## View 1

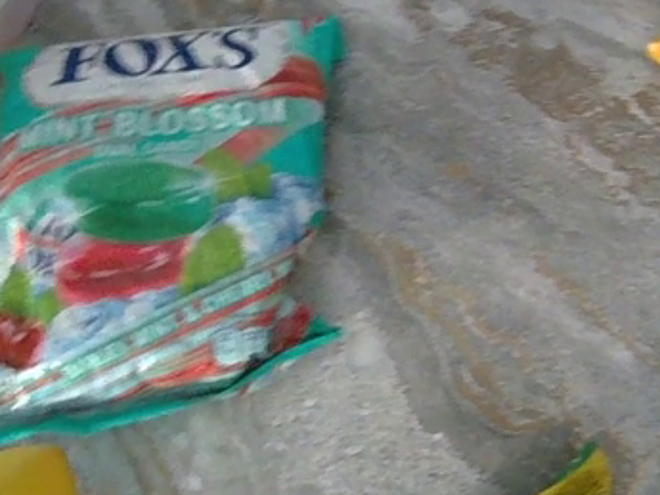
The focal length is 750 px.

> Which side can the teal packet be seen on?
left
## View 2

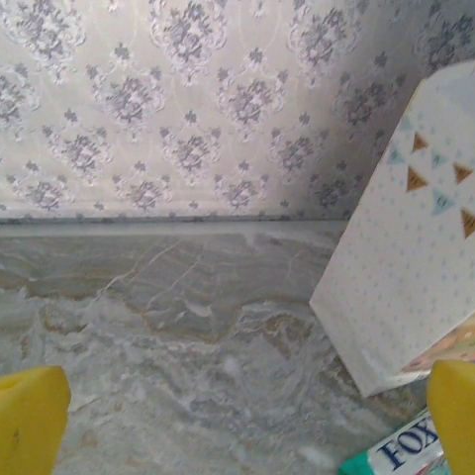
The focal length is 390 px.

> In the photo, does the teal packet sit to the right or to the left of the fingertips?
right
